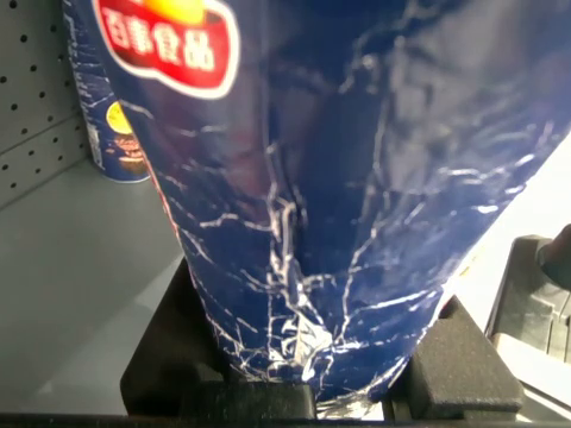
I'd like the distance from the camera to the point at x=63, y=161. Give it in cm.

It's about 37.9 centimeters away.

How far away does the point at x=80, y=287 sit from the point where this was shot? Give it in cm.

32.1 centimeters or so.

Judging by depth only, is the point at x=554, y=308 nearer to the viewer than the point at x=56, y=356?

no

